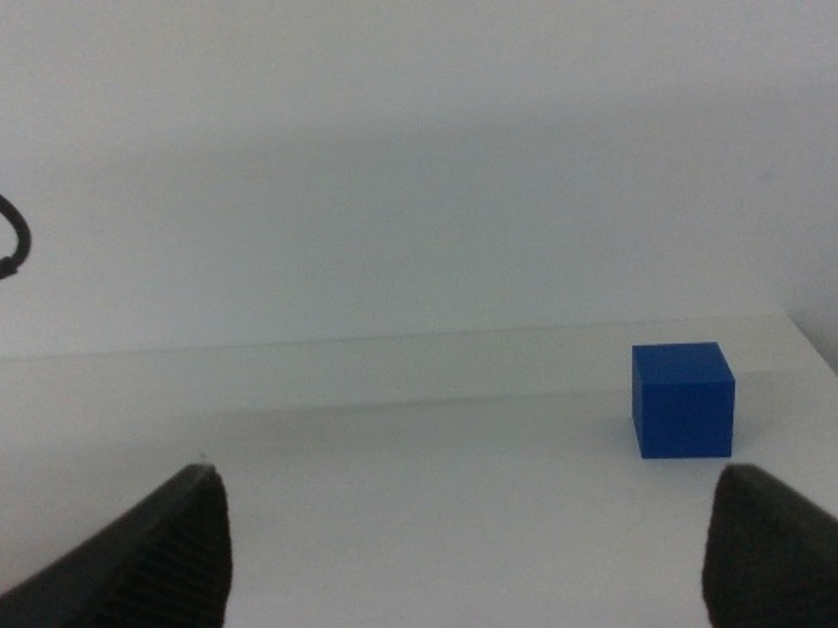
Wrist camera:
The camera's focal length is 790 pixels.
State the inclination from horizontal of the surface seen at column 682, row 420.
around 85°

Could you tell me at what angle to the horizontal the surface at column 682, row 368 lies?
around 0°

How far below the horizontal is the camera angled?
around 23°

